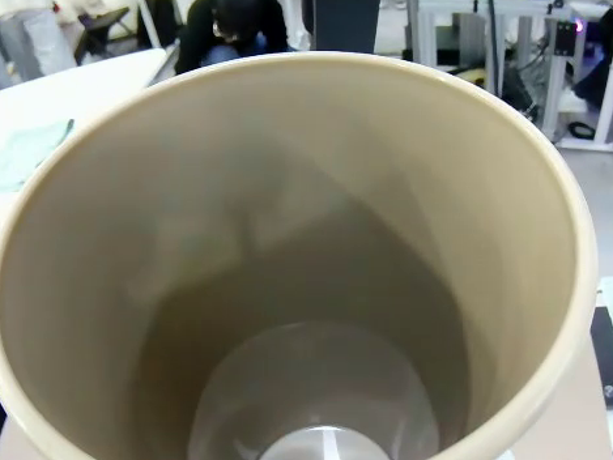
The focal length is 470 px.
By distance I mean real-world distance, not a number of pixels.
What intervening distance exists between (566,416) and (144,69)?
1072 mm

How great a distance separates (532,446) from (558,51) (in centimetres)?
163.4

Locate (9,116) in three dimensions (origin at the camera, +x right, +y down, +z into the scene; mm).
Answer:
(-761, -306, 1041)

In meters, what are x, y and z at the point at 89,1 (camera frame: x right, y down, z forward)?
(-1.702, -1.859, 3.232)

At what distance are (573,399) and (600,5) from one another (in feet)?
8.294

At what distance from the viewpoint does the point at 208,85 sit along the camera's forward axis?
11.5 centimetres

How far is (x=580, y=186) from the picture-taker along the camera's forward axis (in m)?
1.777

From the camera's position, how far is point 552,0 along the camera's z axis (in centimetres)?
141.5

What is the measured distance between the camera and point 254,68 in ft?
0.380

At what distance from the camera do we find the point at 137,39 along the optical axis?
3.333m

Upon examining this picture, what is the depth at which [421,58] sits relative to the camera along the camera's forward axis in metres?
1.720

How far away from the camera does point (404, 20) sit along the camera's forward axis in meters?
3.009

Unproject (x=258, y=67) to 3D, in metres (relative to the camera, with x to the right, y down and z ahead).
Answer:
(-0.012, -0.041, 0.116)

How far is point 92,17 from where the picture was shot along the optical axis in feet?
10.644

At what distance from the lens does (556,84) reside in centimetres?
163.6
